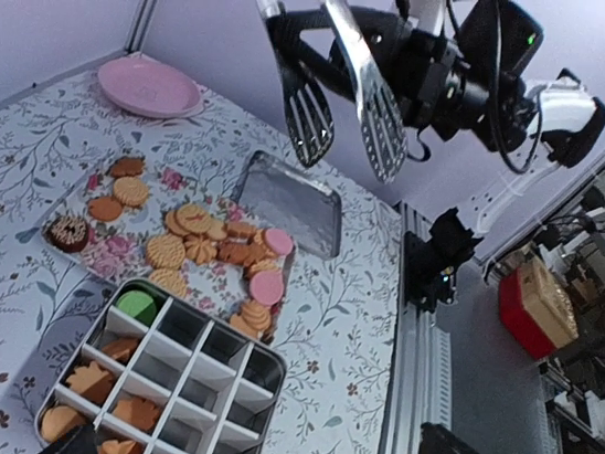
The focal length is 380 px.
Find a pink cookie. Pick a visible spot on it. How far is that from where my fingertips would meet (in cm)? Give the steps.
Where the fingertips would meet: pixel (258, 450), depth ≈ 9.4 cm
Pink cookie: pixel (266, 287), depth ≈ 46.4 cm
Ahead = object depth - fingertip depth = 46.4 - 9.4 = 37.0 cm
Right of the fingertips ≈ 1.1 cm
Down from the fingertips ≈ -1.8 cm
Distance = sqrt(ahead^2 + right^2 + down^2) = sqrt(37.0^2 + 1.1^2 + (-1.8)^2) = 37.1 cm
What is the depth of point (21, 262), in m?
0.351
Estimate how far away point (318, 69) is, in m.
0.199
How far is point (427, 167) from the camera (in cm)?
78.5
